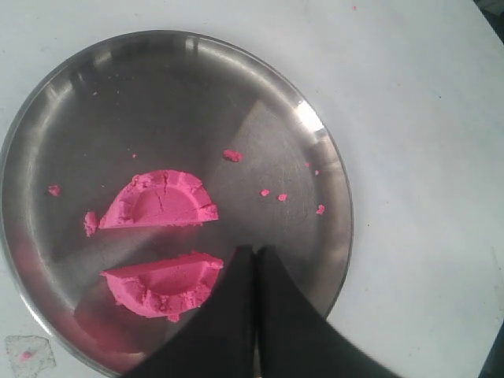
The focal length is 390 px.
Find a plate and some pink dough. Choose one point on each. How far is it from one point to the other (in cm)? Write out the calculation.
Plate: pixel (144, 101), depth ≈ 29.5 cm
Pink dough: pixel (167, 287), depth ≈ 23.4 cm
Difference in the image plane ≈ 12.7 cm
Depth difference = 29.5 - 23.4 = 6.1 cm
Straight-line distance = √(difference in the image plane² + depth difference²) = √(12.7² + 6.1²) = 14.1 cm
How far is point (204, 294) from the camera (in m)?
0.242
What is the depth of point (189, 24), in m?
0.339
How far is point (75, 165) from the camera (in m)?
0.259
